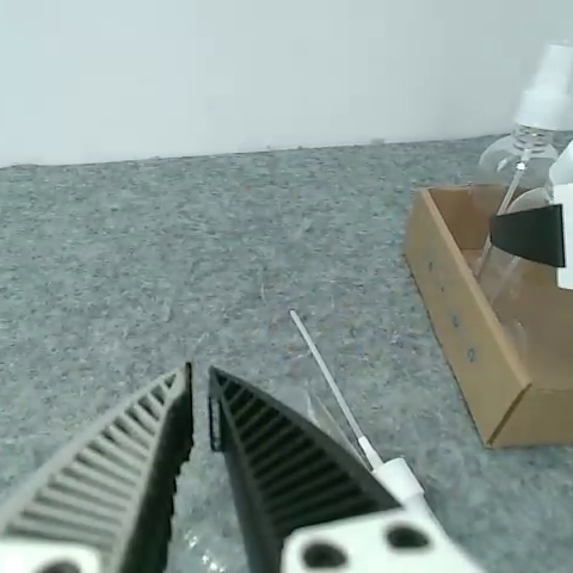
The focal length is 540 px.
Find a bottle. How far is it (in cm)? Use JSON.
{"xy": [528, 148], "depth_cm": 28.5}
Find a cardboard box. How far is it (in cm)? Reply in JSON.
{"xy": [561, 388], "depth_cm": 23.2}
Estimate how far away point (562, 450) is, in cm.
27.1
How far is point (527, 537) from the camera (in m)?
0.241
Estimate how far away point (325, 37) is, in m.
0.422
